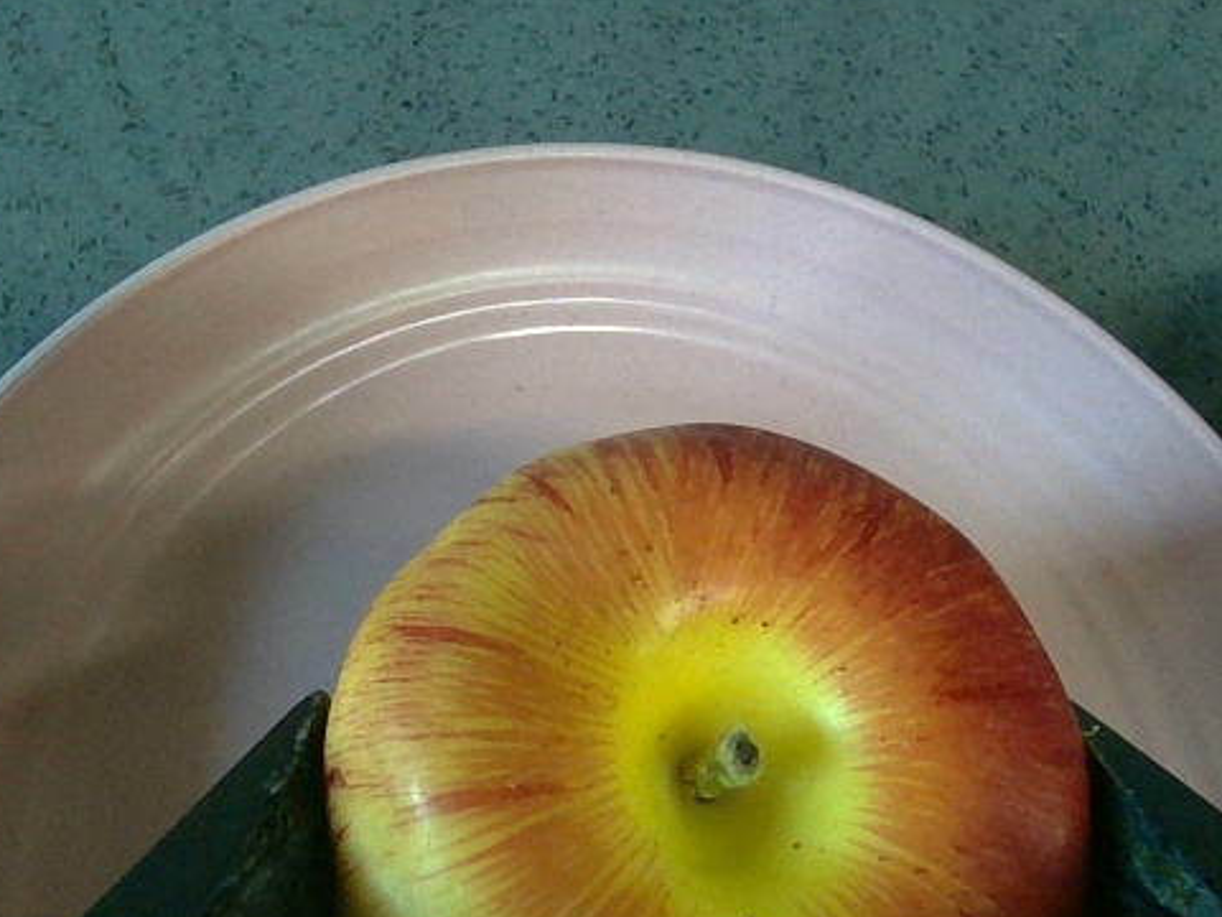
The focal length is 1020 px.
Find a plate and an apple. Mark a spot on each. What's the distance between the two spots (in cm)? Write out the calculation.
Plate: pixel (141, 554), depth ≈ 14.2 cm
Apple: pixel (706, 770), depth ≈ 8.0 cm
Difference across the image ≈ 7.2 cm
Depth difference = 14.2 - 8.0 = 6.2 cm
Straight-line distance = √(difference across the image² + depth difference²) = √(7.2² + 6.2²) = 9.5 cm
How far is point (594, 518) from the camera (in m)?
0.087
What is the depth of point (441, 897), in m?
0.075
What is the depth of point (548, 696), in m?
0.079
